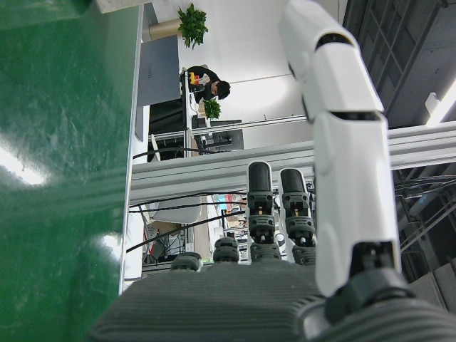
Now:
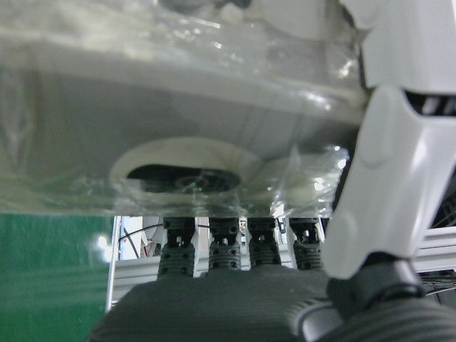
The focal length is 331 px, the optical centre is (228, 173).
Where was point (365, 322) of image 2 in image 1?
on the gripper
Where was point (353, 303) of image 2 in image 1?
on the gripper
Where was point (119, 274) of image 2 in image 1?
[133, 178]
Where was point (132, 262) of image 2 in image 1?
[146, 167]
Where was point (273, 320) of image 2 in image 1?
moved
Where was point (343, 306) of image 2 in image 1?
on the gripper
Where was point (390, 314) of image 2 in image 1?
on the gripper
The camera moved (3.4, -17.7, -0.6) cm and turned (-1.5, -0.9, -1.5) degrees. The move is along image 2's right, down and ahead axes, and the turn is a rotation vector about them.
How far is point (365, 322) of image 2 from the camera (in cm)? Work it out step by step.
In image 1: it moves with the camera, so can't triangulate
Estimated depth ≈ 7.7 cm
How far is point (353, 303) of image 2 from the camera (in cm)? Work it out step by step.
In image 1: it moves with the camera, so can't triangulate
Estimated depth ≈ 8.2 cm
